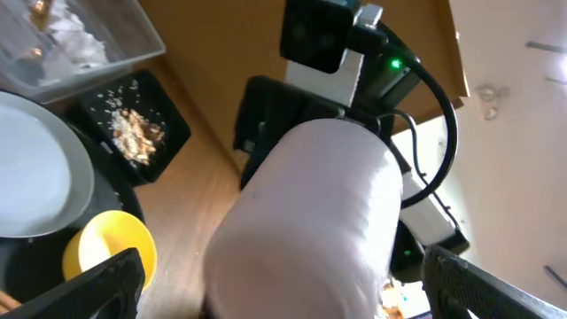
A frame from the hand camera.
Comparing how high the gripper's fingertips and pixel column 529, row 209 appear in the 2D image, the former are lower.
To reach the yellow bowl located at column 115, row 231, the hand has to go left.
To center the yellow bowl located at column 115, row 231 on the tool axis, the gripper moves 9.9 inches left and 8.3 inches down.
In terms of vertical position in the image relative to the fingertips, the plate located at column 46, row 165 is further up.
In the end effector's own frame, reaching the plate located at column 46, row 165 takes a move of 12.7 inches left, 4.1 inches down and 10.6 inches forward.
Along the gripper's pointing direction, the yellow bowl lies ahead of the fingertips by 10.4 inches.
